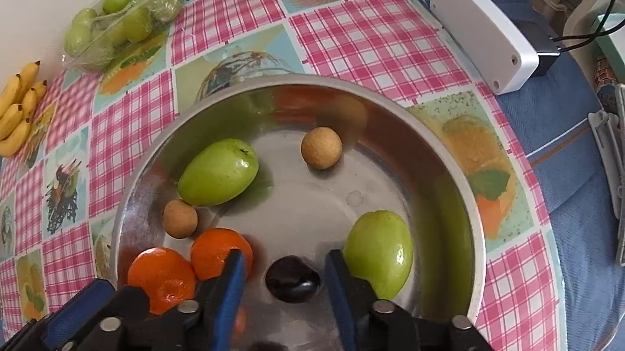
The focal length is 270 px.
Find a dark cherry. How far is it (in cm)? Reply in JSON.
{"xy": [293, 281], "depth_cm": 11.9}
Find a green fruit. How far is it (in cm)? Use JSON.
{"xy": [225, 167], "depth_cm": 15.5}
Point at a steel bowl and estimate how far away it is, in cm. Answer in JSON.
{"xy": [394, 165], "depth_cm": 15.5}
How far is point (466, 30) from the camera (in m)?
0.16
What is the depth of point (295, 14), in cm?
21.6
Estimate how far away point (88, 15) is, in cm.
24.3
